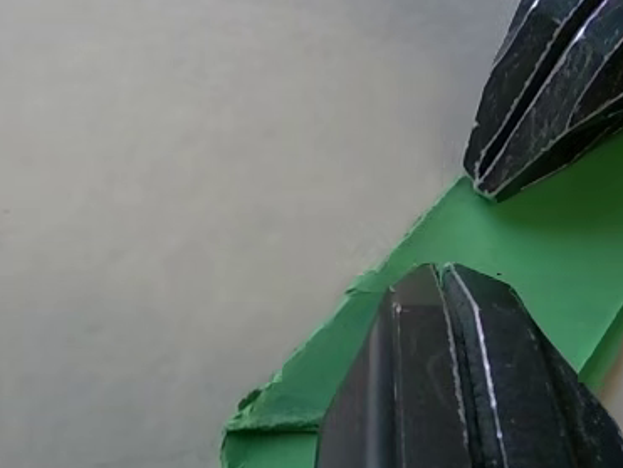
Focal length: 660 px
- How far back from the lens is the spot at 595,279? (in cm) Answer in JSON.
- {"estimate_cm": 10.3}
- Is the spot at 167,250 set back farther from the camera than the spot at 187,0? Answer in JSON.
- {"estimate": false}
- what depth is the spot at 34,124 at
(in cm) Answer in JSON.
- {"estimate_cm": 13.1}
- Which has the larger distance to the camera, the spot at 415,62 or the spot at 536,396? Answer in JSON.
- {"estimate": "spot at 415,62"}
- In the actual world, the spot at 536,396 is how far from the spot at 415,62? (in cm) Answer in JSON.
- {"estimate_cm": 9.1}
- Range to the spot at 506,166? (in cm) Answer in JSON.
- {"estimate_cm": 11.1}
